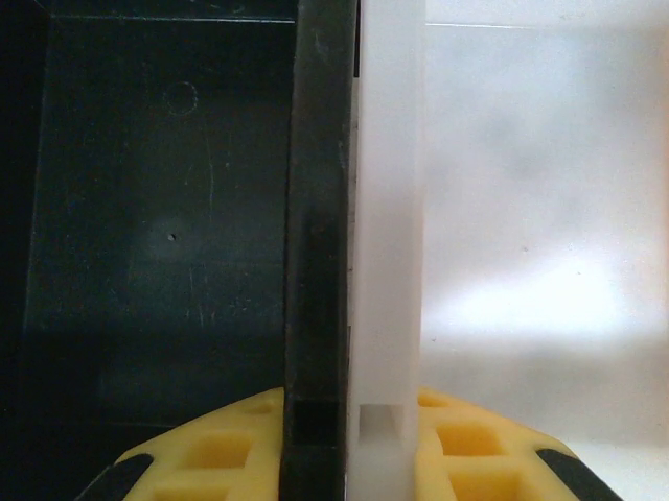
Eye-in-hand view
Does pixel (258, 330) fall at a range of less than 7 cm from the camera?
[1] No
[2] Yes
[1]

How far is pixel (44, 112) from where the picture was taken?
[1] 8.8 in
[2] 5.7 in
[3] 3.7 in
[2]

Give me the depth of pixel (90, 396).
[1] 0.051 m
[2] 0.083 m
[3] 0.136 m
[3]

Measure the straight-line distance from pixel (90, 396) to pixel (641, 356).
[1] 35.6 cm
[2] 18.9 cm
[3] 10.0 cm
[2]

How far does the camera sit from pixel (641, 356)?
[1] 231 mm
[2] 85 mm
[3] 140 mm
[3]

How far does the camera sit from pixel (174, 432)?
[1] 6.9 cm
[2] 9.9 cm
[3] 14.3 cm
[1]

